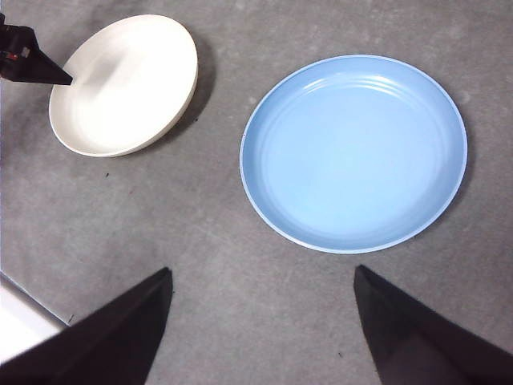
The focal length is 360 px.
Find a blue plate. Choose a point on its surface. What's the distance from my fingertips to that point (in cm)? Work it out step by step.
Where the fingertips would meet: at (265, 278), depth ≈ 12.3 cm
Blue plate: at (353, 147), depth ≈ 34.7 cm
Ahead = object depth - fingertip depth = 34.7 - 12.3 = 22.4 cm
Right of the fingertips ≈ 8.6 cm
Down from the fingertips ≈ -7.1 cm
Total distance = sqrt(ahead^2 + right^2 + down^2) = sqrt(22.4^2 + 8.6^2 + (-7.1)^2) = 25.0 cm
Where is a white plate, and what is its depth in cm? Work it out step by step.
Pixel: (134, 72)
Opposite edges: (66, 146), (184, 28)
Size in pixels = sqrt((184 - 66)^2 + (146 - 28)^2) = 167 px
True size ≈ 19.7 cm
Distance = focal length * true size / size in pixels = 360 * 19.7 / 167 = 42.5 cm
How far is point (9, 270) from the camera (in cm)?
41.1
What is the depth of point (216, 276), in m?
0.345
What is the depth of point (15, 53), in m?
0.387
